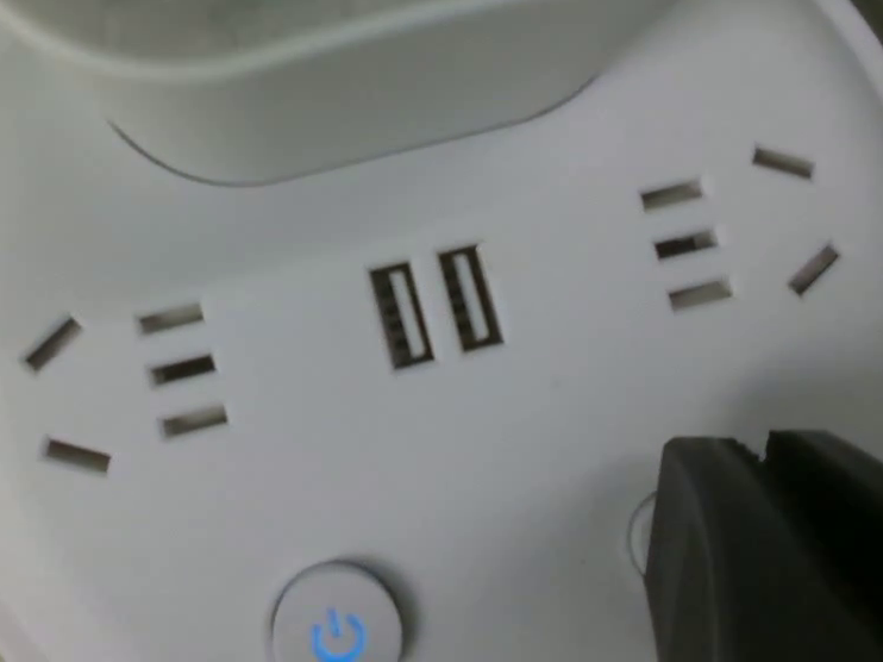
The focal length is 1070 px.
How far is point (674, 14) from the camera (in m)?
0.12
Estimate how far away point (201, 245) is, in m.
0.12
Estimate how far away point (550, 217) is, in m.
0.12
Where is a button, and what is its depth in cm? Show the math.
Location: (337, 624)
Endpoints: (276, 611), (398, 611)
Size in pixels = 398 - 276 = 122 px
Real size ≈ 1.3 cm
Distance = focal length · real size / size in pixels = 1070 · 1.3 / 122 = 11.4 cm
